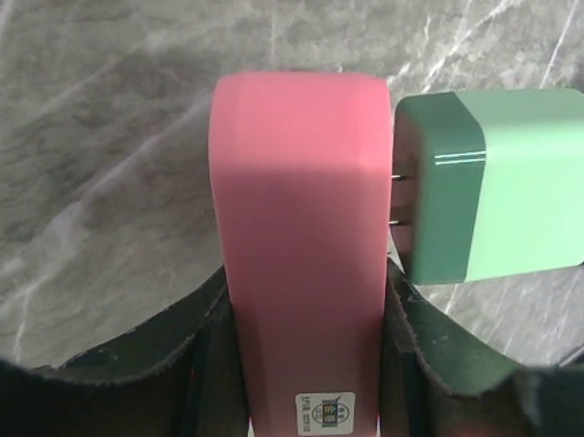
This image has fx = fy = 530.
depth from camera for the spot at pixel <204, 402>
Answer in a sentence.
The camera sees the spot at pixel <204, 402> at a depth of 85 mm.
the depth at the spot at pixel <320, 61>? Answer in a sentence.
From the lens, the spot at pixel <320, 61> is about 216 mm away.
The spot at pixel <79, 275> is how far from the camera? Answer in a sentence.
The camera sees the spot at pixel <79, 275> at a depth of 187 mm.
Check whether the spot at pixel <214, 59> lies at a greater depth than the spot at pixel <402, 400>. True or false?
True.
In this picture, how far from the camera is the spot at pixel <268, 213>? Answer in a sentence.
The distance between the lens and the spot at pixel <268, 213> is 92 mm.
